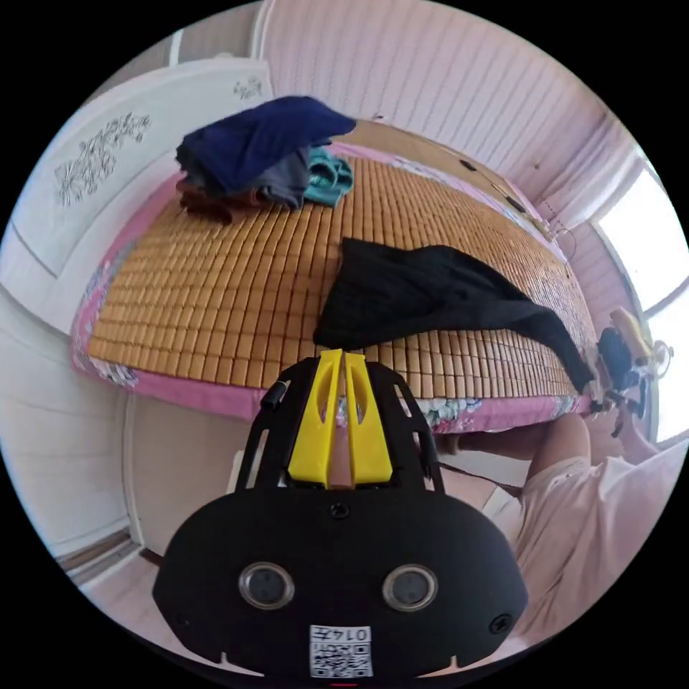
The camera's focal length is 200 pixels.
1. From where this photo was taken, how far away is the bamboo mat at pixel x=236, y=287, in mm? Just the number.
425
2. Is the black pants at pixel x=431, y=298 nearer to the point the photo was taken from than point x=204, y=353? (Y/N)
N
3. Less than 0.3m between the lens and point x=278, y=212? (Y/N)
N
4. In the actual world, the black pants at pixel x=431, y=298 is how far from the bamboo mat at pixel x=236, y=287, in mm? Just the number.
485
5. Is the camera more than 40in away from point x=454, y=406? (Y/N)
N
